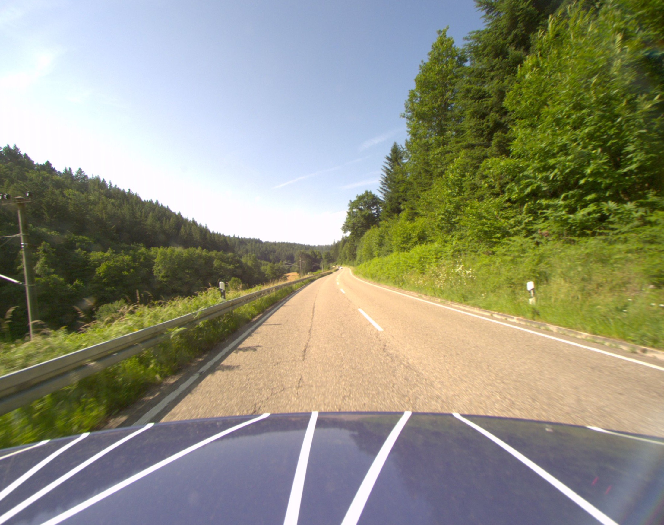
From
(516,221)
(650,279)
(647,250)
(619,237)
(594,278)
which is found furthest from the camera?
(516,221)

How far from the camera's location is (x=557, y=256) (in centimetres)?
973

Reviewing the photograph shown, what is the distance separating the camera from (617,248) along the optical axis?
799 centimetres

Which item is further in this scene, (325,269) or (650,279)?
(325,269)

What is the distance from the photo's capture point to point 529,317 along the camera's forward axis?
7.73 meters

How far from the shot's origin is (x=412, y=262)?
2107 cm

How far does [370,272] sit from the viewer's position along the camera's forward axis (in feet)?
129

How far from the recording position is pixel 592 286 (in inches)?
279

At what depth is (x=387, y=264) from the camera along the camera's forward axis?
98.9ft

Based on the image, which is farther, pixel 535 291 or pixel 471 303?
pixel 471 303

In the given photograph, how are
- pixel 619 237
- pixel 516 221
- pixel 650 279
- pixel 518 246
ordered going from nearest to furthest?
pixel 650 279
pixel 619 237
pixel 518 246
pixel 516 221

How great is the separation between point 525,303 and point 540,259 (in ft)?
8.07

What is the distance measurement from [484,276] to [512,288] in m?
2.52

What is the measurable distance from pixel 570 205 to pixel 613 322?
19.1 ft

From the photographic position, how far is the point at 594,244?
8638 millimetres

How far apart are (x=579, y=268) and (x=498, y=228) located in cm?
605

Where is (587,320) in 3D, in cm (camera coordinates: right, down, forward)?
(556, 129, 634)

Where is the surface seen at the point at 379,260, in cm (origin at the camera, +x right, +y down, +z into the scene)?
(601, -17, 3604)

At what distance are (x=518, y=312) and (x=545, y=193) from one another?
7924 mm

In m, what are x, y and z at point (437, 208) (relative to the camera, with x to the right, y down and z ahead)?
(8.24, -4.23, 22.44)

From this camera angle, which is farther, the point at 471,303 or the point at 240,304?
the point at 471,303

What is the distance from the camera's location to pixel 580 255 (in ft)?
26.3

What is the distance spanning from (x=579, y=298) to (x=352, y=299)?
31.2 ft
